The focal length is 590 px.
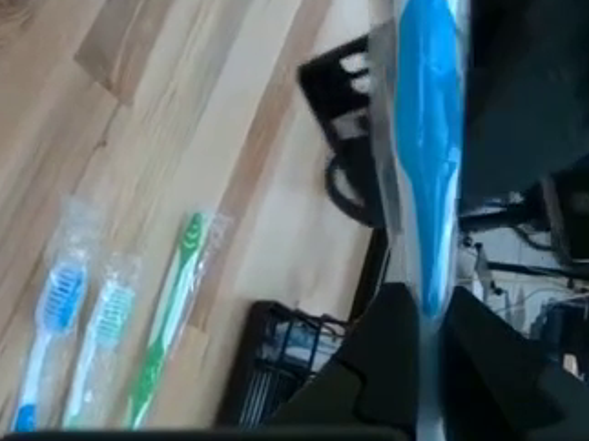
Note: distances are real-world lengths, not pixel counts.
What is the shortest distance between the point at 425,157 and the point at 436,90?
0.035ft

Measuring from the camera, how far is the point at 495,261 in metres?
4.288

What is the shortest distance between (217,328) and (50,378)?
0.404 ft

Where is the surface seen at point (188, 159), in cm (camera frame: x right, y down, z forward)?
(-6.1, -3.6, 36.2)

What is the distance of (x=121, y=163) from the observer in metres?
0.320

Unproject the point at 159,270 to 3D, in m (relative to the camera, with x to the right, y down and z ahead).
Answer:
(-0.075, 0.028, 0.350)

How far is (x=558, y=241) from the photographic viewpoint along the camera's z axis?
20.3 centimetres

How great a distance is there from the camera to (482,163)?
0.365 feet

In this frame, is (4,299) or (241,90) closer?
(4,299)

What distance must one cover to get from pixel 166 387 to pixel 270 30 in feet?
0.808

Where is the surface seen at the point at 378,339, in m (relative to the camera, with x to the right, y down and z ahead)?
(0.012, 0.016, 0.080)

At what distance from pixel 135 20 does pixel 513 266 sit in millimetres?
4186

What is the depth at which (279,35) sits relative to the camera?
1.404 feet

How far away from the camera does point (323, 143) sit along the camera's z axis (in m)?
0.496

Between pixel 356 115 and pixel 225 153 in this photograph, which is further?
pixel 225 153

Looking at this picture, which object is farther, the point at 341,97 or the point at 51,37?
the point at 51,37

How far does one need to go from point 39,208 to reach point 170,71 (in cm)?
10.8

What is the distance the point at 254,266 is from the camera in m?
0.428

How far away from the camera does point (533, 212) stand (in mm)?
212

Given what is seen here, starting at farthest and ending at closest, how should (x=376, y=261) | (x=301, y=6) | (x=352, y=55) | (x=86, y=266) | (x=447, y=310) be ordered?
(x=376, y=261)
(x=301, y=6)
(x=86, y=266)
(x=352, y=55)
(x=447, y=310)

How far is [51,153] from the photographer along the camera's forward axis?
0.935 feet

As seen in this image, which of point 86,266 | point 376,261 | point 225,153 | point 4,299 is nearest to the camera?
point 4,299

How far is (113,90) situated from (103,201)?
0.186 feet
